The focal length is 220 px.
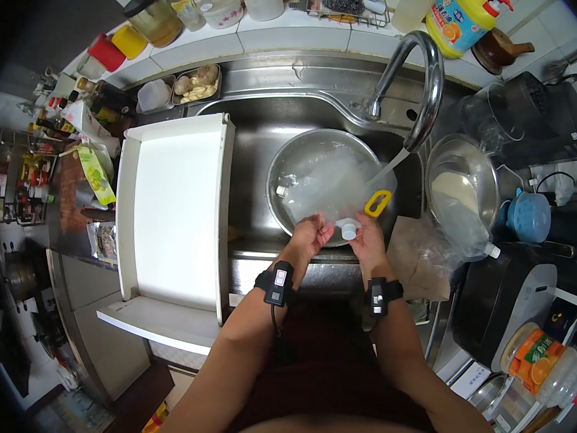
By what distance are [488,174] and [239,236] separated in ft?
2.495

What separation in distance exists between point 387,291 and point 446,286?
248 mm

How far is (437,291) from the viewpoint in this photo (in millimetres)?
443

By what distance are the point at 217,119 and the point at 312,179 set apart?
11.32 inches

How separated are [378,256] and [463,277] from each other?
293 mm

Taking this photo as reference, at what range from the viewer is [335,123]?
58.8 centimetres

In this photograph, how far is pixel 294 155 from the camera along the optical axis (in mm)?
609

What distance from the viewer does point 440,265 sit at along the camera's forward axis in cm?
43.7

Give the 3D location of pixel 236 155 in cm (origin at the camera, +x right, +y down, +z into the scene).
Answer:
(-17.6, -20.1, 70.6)

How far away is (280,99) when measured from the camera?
511 mm

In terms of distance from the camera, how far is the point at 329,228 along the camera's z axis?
18.96 inches

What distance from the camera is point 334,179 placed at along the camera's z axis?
22.83 inches

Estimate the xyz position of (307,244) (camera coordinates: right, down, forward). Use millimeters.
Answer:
(37, 54, 429)

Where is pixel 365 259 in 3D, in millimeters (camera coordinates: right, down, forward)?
(152, 84, 417)

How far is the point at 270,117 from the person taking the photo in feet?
2.090

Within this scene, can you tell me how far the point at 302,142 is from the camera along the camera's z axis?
0.581 meters

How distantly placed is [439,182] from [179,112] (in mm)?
690
